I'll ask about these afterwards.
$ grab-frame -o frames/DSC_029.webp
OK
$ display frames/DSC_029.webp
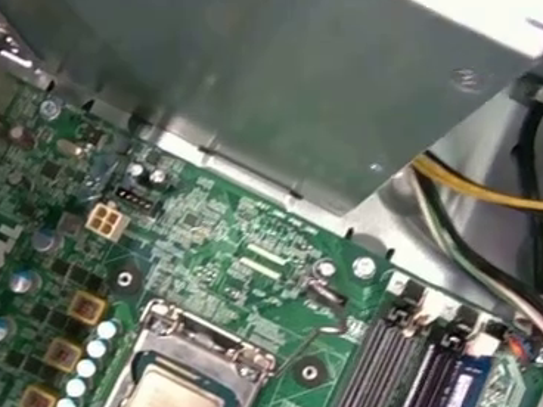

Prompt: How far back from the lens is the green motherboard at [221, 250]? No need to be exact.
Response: around 9in

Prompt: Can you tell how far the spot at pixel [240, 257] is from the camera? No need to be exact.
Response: around 9in

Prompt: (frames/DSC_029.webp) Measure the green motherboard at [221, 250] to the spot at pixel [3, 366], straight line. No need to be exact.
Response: around 4in

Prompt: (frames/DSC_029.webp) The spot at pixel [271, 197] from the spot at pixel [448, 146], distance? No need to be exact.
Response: around 3in

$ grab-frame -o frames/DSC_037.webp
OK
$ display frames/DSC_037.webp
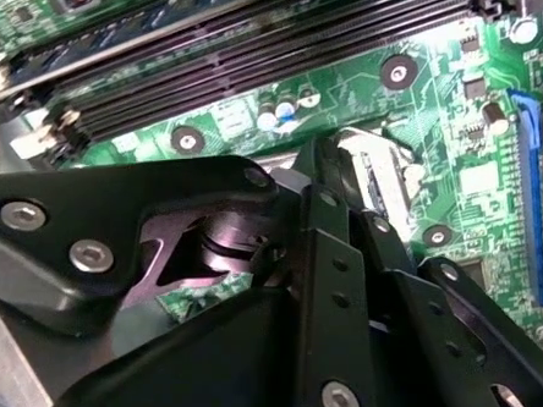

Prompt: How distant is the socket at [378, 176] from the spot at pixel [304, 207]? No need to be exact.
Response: around 3in

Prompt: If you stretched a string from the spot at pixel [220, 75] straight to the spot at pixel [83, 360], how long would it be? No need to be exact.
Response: around 4in

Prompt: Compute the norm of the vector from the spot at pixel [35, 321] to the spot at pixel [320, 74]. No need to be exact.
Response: around 4in

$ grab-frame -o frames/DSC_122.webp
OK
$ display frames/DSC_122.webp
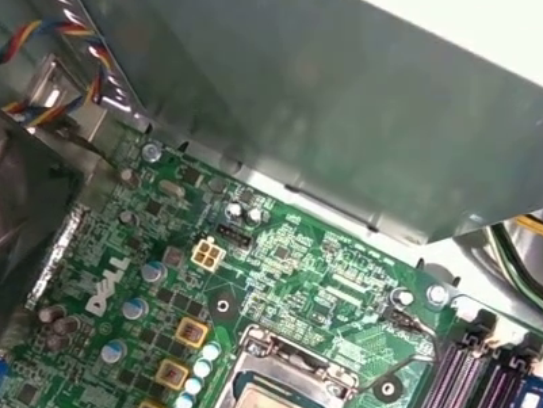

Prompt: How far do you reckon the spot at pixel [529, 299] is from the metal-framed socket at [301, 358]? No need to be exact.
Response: around 4in

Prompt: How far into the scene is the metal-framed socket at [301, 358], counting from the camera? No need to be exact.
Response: around 8in

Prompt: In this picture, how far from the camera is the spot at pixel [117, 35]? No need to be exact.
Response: around 6in

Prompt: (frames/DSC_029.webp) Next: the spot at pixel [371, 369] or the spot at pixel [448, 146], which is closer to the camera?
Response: the spot at pixel [371, 369]

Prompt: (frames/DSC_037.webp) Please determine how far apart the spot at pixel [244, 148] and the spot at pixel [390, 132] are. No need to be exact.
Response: around 2in

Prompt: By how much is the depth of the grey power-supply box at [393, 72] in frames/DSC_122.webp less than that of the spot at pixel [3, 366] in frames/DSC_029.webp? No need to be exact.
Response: 4in

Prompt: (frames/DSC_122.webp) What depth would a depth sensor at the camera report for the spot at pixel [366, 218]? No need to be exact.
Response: around 9in

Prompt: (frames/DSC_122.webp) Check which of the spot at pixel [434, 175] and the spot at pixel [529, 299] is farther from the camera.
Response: the spot at pixel [529, 299]

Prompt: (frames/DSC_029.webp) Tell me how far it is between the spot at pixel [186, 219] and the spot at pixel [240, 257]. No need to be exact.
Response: around 1in

